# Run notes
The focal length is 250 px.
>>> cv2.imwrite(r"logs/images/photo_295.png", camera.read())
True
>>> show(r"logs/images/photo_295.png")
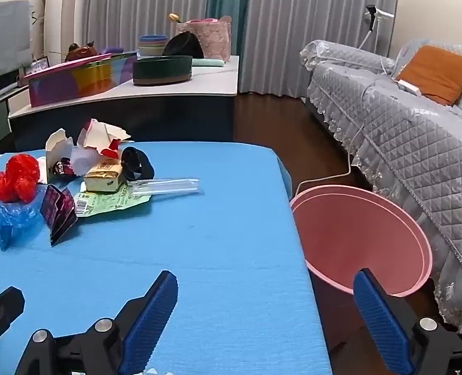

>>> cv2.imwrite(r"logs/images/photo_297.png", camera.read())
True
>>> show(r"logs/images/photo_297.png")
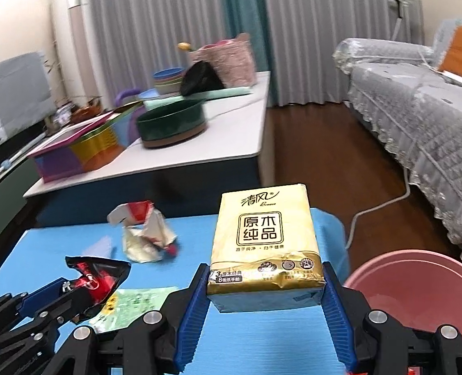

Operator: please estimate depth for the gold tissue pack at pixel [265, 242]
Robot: roughly 119 millimeters
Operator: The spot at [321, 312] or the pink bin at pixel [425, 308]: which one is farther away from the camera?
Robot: the pink bin at pixel [425, 308]
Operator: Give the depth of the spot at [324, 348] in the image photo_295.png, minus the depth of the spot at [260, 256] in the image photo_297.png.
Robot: 58 millimeters
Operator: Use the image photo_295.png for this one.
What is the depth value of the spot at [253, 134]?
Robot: roughly 1416 millimeters
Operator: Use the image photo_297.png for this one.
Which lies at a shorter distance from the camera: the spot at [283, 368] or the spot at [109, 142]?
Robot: the spot at [283, 368]
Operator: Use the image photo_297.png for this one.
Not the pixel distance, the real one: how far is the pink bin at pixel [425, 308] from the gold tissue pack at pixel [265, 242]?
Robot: roughly 396 millimeters
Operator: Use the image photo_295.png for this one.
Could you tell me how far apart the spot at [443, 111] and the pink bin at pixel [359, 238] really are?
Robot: roughly 726 millimeters
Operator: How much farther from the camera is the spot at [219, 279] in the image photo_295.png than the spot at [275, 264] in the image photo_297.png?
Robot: 128 millimeters
